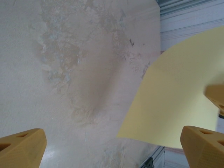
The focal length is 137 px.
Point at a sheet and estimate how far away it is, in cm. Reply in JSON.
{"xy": [175, 105], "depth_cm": 20.3}
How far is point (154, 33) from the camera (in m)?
0.634
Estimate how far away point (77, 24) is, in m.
0.267
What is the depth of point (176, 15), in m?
0.704
